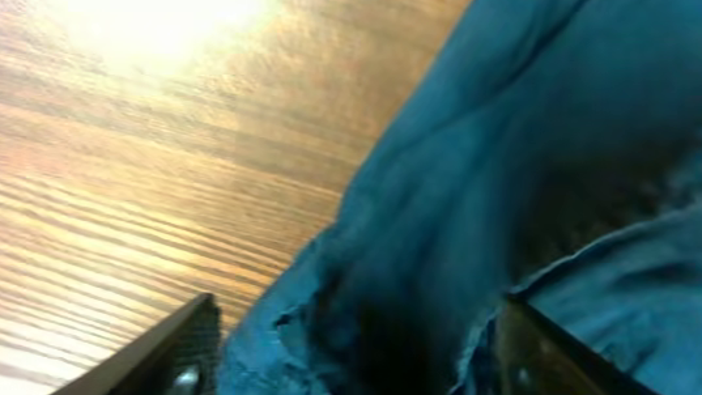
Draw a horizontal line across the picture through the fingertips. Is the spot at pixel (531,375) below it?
Yes.

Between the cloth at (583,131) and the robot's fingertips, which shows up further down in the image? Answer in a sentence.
In the image, the robot's fingertips appear further down.

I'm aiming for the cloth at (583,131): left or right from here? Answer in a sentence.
In the photo, the cloth at (583,131) is found to the right of the gripper.

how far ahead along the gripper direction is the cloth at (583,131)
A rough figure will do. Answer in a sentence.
Depth-wise, along the approach, the cloth at (583,131) lies in front of the fingers by 9 cm.

